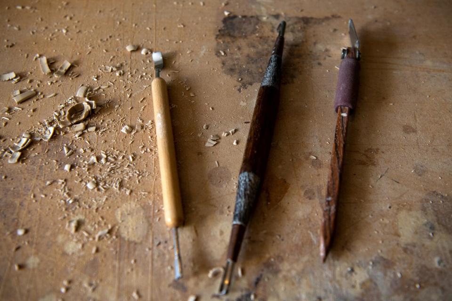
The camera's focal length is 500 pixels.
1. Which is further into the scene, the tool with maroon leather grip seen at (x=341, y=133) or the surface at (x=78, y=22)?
surface at (x=78, y=22)
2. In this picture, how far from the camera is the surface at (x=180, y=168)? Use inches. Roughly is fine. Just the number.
13
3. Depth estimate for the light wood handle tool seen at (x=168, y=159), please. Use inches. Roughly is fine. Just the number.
13
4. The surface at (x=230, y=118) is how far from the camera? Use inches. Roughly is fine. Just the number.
14
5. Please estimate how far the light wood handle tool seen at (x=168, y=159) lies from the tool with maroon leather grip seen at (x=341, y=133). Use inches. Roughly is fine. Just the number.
5
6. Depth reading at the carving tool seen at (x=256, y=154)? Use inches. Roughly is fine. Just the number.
13
